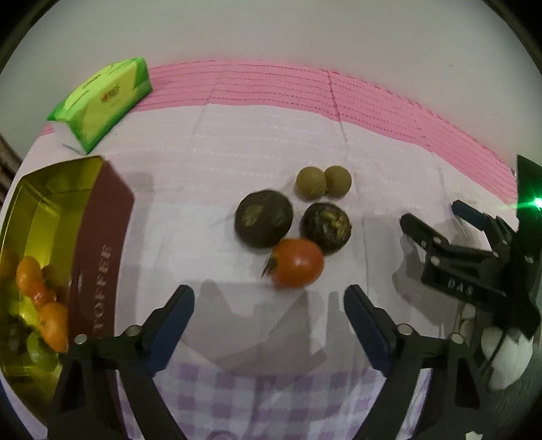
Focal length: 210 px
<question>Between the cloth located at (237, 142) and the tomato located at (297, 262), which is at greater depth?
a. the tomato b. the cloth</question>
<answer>b. the cloth</answer>
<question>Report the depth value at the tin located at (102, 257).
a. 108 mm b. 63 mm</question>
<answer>a. 108 mm</answer>
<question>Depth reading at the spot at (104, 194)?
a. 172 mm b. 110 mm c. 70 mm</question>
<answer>b. 110 mm</answer>
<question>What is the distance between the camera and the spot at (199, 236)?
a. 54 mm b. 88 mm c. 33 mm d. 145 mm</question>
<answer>d. 145 mm</answer>
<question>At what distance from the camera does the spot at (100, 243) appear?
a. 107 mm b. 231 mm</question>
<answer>a. 107 mm</answer>
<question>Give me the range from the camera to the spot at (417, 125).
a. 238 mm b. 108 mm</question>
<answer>a. 238 mm</answer>
